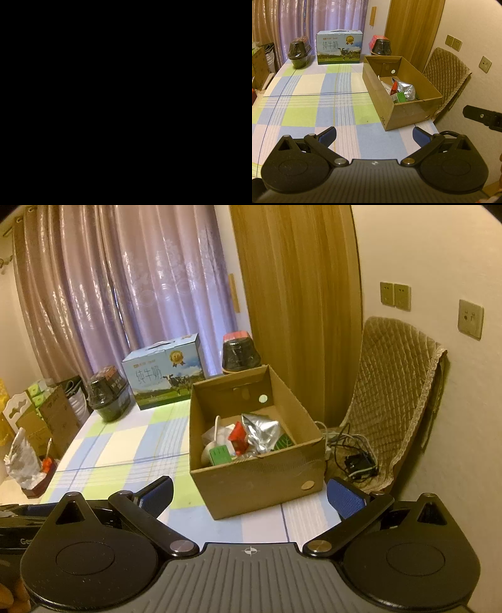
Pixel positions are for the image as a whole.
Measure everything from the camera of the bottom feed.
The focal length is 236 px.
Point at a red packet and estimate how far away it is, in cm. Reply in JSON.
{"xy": [238, 436], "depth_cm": 48.0}
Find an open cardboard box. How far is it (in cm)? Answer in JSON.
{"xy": [260, 484], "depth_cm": 37.2}
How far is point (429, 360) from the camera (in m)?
0.504
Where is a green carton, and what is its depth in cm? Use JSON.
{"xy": [219, 454], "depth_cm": 37.7}
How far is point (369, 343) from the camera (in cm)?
80.4
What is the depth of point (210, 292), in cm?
143.0
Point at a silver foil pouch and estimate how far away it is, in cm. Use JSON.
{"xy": [262, 432], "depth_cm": 50.2}
